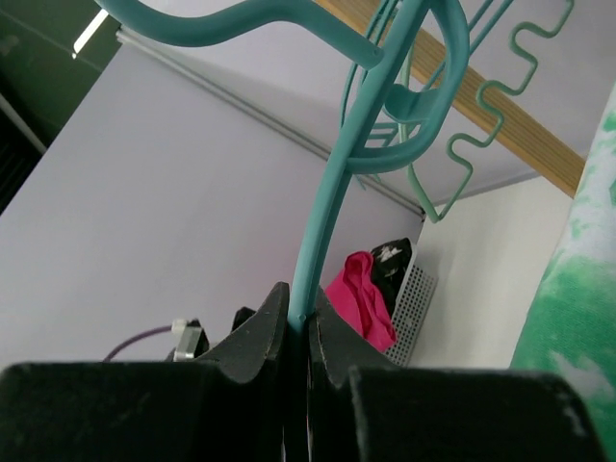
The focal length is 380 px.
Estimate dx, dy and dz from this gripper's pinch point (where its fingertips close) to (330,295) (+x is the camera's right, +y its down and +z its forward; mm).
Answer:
(60, 133, 786)

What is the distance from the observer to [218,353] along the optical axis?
7.8cm

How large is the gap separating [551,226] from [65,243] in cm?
100.1

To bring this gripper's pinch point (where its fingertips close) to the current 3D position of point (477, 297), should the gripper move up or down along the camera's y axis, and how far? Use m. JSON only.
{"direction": "down", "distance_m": 0.107}

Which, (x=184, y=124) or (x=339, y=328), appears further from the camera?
(x=184, y=124)

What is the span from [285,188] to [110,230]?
1.457 feet

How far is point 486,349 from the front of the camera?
2.201 ft

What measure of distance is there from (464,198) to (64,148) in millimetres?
968

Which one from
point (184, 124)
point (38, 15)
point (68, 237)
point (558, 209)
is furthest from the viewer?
point (38, 15)

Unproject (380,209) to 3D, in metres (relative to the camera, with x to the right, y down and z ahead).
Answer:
(0.216, -0.074, 1.123)

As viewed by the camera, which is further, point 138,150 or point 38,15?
point 38,15

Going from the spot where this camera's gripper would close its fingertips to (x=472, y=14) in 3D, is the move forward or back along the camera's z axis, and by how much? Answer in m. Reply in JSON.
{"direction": "forward", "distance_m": 0.391}

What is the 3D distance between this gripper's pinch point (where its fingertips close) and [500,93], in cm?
44.4

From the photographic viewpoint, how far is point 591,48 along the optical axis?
20.58 inches

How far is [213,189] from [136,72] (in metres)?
0.340

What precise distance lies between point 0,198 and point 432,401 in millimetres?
3426

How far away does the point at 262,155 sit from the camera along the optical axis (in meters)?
1.012

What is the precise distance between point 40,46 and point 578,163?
1.953m

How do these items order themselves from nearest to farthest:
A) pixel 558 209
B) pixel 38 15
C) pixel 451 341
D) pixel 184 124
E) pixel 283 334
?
pixel 283 334
pixel 558 209
pixel 451 341
pixel 184 124
pixel 38 15

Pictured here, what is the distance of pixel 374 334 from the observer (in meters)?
0.750

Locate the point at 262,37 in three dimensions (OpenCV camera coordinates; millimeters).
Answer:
(-92, -397, 754)

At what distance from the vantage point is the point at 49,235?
0.835 metres

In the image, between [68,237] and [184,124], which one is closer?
[68,237]

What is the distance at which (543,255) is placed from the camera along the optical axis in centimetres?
65.8

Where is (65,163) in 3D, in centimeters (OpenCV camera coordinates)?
(-55.6, -16.3, 85.7)

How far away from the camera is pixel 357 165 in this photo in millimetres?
102

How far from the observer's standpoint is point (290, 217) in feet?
3.365
